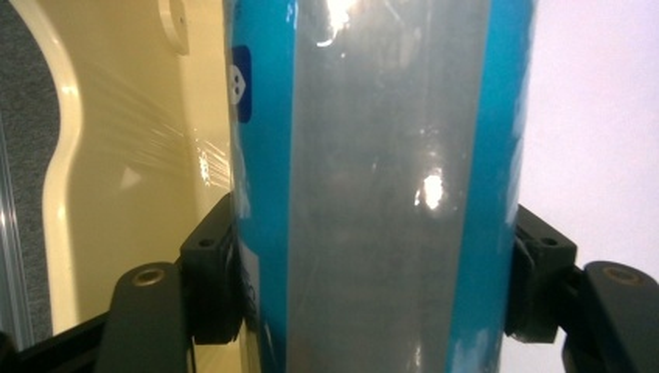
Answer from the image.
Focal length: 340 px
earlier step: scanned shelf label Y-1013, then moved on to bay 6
**Please give distance of the spot at pixel (x=94, y=106) from the point near (x=373, y=193). I need it in cm.**
~16.4 cm

**Please tell me the depth of the point near (x=373, y=193) as seen from the camera. I need it in cm.**
~5.9 cm

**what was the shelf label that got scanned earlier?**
Y-1013

**Measure the straight-line distance from the spot at pixel (x=634, y=111) to the spot at pixel (x=58, y=266). I need it in cm.**
~47.6 cm

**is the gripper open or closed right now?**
open around a wide package

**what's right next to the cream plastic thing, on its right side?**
a shiny blue and grey package is just to the right of it.

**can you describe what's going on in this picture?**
a shiny plastic-wrapped package, grey in the middle with blue bands down the sides, sits between two black gripper fingers. there's a cream plastic container with a wavy edge on the left and a plain whitish surface on the right. a bit of dark grey textured surface shows at the far left.

